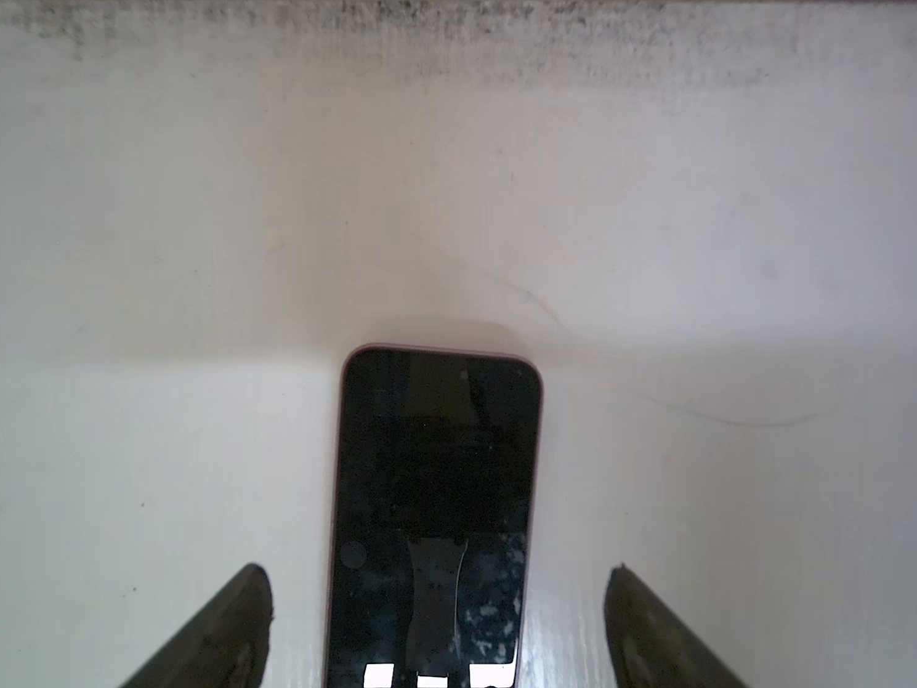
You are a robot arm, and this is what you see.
- Given the gripper's current pointing direction, how far ahead of the fingertips is the phone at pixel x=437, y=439? Measure in m. Digits only.
= 0.057
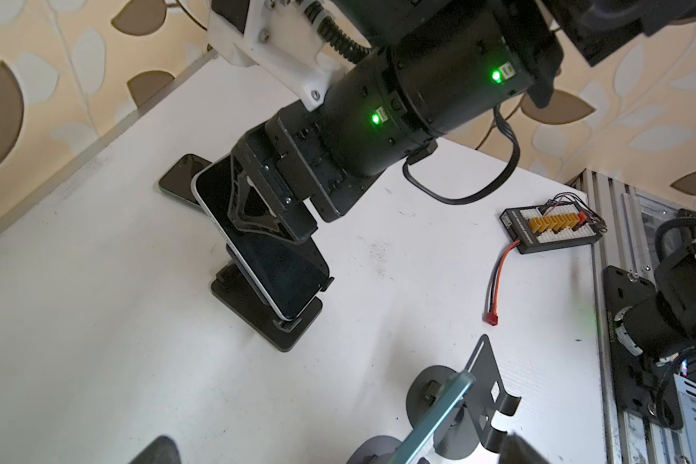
- Given the gripper's current pointing direction, how far ahead of the fingertips is the black stand at pixel x=230, y=286? Measure in m. Digits only.
= 0.281
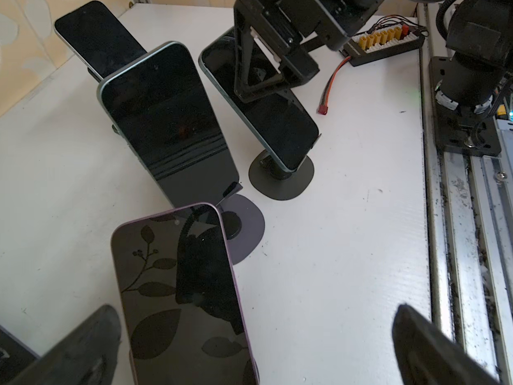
- Given the gripper's current pointing direction, how far ahead of the fingertips is the phone stand at pixel x=278, y=183? Measure in m. Digits only.
= 0.237
